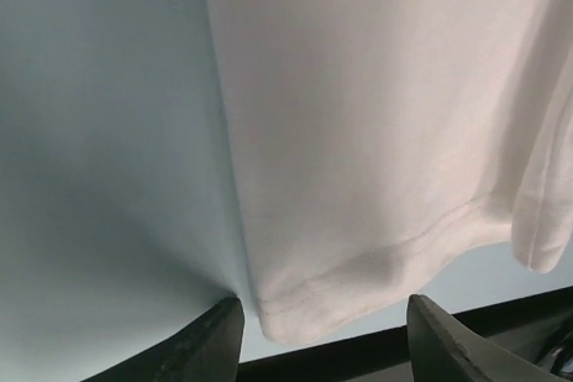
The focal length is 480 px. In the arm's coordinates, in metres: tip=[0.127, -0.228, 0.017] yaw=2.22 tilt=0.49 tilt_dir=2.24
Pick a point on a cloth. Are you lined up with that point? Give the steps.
Cloth: pixel (430, 103)
Spot straight below the gripper: (314, 293)
Offset right in the image: about 0.037 m
Offset up in the image: about 0.055 m
Image right, in the arm's axes = (cos(yaw), sin(yaw)) = (cos(2.22), sin(2.22)) = (-0.605, 0.797)
Image up, in the arm's axes = (-sin(yaw), cos(yaw)) = (-0.797, -0.605)
Move = offset right * image right + offset up * image up = 0.037 * (-0.605, 0.797) + 0.055 * (-0.797, -0.605) = (-0.066, -0.004) m
Target = tip + move = (0.127, -0.228) + (-0.066, -0.004) = (0.061, -0.232) m
Distance to move = sqrt((-0.066)^2 + (-0.004)^2) = 0.066 m
Lined up (within 0.02 m)? 0.066 >= 0.02, so no
